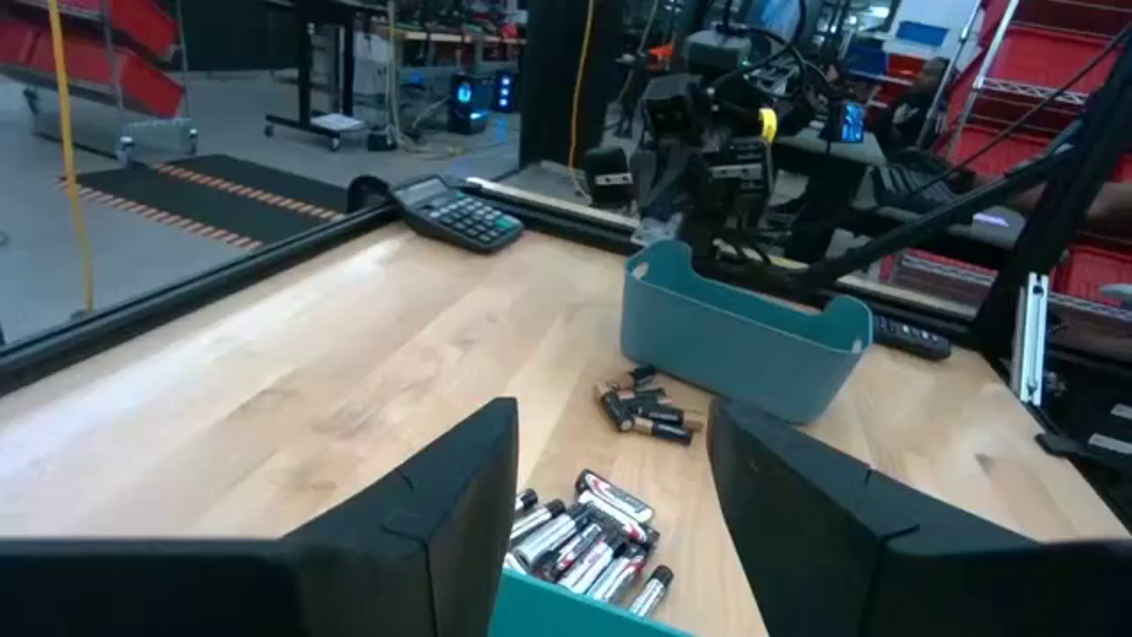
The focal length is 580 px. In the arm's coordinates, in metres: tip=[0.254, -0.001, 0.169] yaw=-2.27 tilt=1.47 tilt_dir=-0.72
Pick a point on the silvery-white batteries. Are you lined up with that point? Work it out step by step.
Silvery-white batteries: at (584, 528)
Where the gripper would land if it went straight down: below the picture
Gap right in the picture: about 0.027 m
Gap up in the picture: about 0.143 m
Picture right, in the arm's axes = (cos(yaw), sin(yaw)) = (cos(-2.27), sin(-2.27)) = (-0.644, -0.765)
Picture up, in the arm's axes = (-sin(yaw), cos(yaw)) = (0.765, -0.644)
Move = gap right * picture right + gap up * picture up = 0.027 * (-0.644, -0.765) + 0.143 * (0.765, -0.644) = (0.092, -0.113) m
New position = tip + move = (0.254, -0.001) + (0.092, -0.113) = (0.346, -0.114) m
Distance to move = sqrt(0.092^2 + (-0.113)^2) = 0.146 m
Lined up (within 0.02 m)? 0.146 >= 0.02, so no
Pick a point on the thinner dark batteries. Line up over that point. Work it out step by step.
Thinner dark batteries: at (646, 411)
Where the gripper would land if it went straight down: below the picture
Gap right in the picture: about 0.076 m
Gap up in the picture: about 0.262 m
Picture right, in the arm's axes = (cos(yaw), sin(yaw)) = (cos(-2.27), sin(-2.27)) = (-0.644, -0.765)
Picture up, in the arm's axes = (-sin(yaw), cos(yaw)) = (0.765, -0.644)
Move = gap right * picture right + gap up * picture up = 0.076 * (-0.644, -0.765) + 0.262 * (0.765, -0.644) = (0.151, -0.227) m
New position = tip + move = (0.254, -0.001) + (0.151, -0.227) = (0.405, -0.228) m
Distance to move = sqrt(0.151^2 + (-0.227)^2) = 0.273 m
Lined up to begin with (within 0.02 m)? 0.273 >= 0.02, so no
